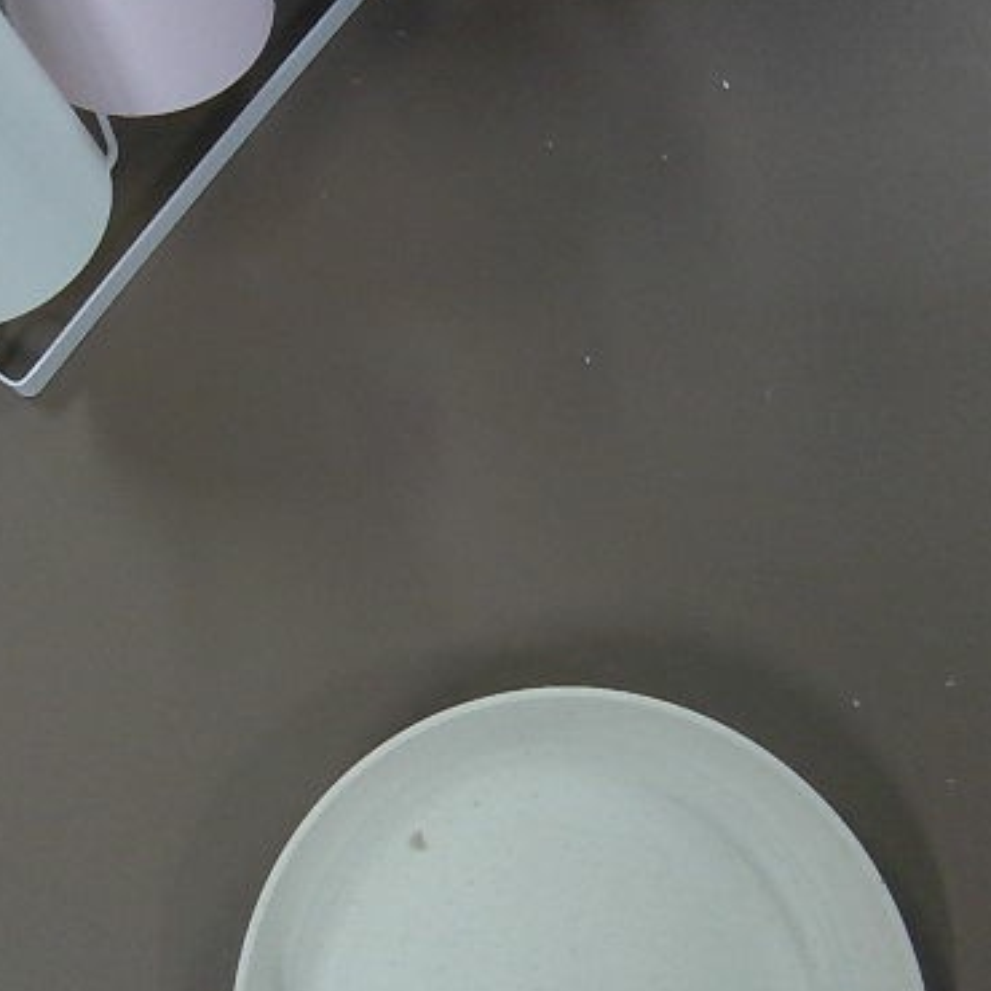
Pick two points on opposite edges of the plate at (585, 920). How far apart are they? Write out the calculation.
Physical span ≈ 18.6 cm
Edge pixels: (258, 902), (893, 902)
Apparent span = 893 - 258 = 635 px
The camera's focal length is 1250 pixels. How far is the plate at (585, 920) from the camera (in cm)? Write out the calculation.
Distance from the camera = focal length · physical span / apparent span = 1250 · 18.6 / 635 = 36.6 cm
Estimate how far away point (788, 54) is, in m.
0.437
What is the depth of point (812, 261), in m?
0.422
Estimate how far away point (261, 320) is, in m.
0.426
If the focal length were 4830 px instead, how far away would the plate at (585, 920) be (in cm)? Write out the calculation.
Distance from the camera = focal length · physical span / apparent span = 4830 · 18.6 / 635 = 141.5 cm
